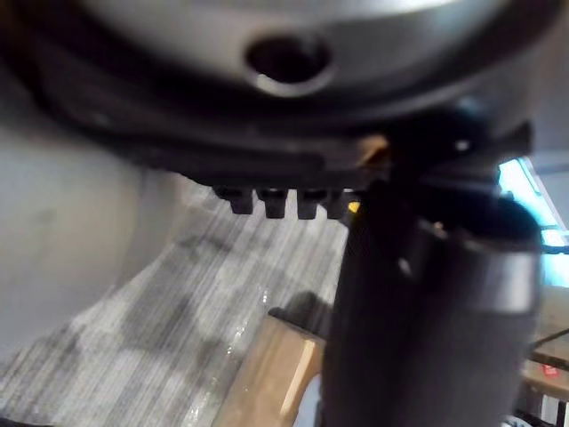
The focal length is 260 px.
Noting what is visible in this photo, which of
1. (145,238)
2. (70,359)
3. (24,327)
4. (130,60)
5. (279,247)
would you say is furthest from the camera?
(279,247)

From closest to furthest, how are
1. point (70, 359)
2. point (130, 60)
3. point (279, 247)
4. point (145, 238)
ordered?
point (130, 60) → point (145, 238) → point (70, 359) → point (279, 247)

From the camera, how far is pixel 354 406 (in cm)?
6.1

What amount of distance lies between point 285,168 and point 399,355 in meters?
0.048

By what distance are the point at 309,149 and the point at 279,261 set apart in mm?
755

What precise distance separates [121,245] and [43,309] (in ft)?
0.075

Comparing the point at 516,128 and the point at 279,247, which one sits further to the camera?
the point at 279,247

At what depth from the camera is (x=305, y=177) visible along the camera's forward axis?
7.4cm

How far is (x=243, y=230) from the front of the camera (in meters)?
0.740

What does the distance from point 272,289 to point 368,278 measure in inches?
29.98

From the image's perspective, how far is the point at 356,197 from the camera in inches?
3.97

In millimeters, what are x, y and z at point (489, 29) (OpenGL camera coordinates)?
(29, 29, -39)

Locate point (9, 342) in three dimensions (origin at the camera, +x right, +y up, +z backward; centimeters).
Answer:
(-7.0, -2.8, -6.3)

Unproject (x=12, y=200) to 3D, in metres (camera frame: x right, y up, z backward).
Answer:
(-0.051, 0.005, -0.047)

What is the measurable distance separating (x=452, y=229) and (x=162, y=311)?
0.725m

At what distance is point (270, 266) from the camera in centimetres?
78.6

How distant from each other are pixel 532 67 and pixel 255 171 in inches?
2.25

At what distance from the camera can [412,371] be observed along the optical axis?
5.0cm

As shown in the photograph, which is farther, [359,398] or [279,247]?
[279,247]

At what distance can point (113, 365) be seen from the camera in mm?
600

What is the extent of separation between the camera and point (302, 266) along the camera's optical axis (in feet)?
2.758

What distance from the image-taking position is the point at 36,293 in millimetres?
60

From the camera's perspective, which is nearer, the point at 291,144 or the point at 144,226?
the point at 291,144
